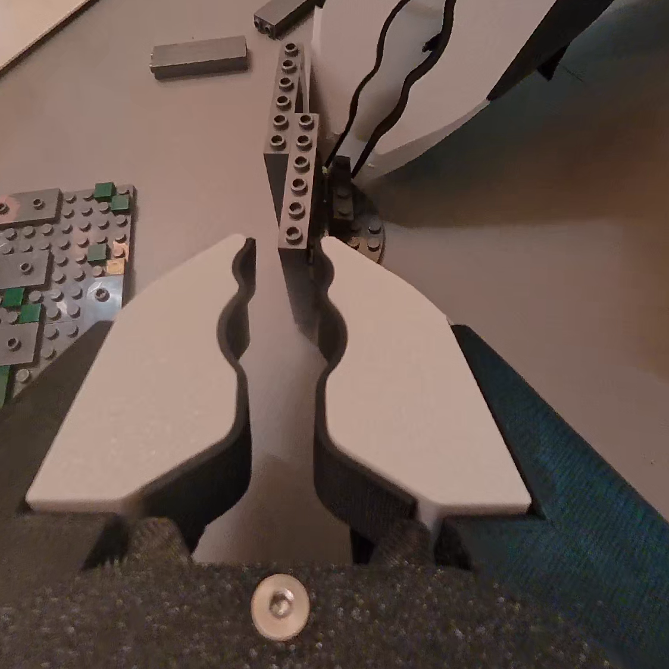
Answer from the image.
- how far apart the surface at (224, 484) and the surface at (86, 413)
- 0.9 inches
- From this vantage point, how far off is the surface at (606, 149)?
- 8.3 inches
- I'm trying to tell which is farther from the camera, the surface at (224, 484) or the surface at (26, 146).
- the surface at (26, 146)
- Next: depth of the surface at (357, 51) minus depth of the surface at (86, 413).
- 3.1 inches
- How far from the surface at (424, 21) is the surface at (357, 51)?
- 4.7 inches
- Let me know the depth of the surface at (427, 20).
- 9.5 inches
